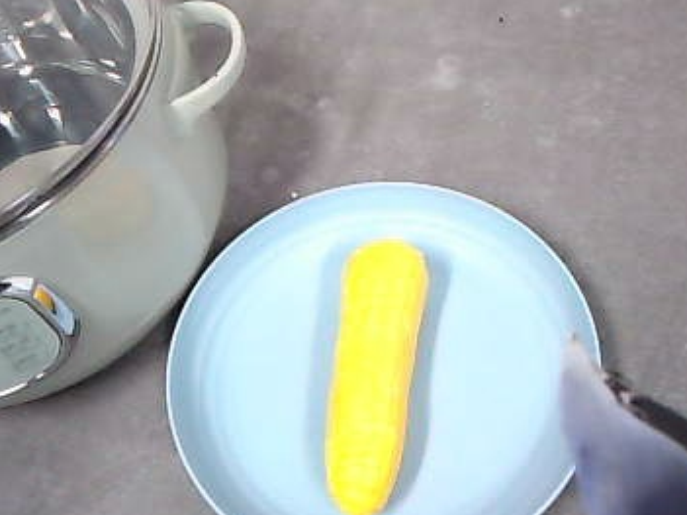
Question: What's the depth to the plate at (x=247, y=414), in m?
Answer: 0.431 m.

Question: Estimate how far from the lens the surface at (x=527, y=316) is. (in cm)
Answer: 43.9 cm.

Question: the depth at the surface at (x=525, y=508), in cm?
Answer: 38.4 cm.

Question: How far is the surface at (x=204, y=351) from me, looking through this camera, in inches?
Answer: 17.6 in.

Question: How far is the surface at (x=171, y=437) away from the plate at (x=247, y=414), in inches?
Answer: 1.6 in.

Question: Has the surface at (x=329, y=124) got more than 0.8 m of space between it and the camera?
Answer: No.

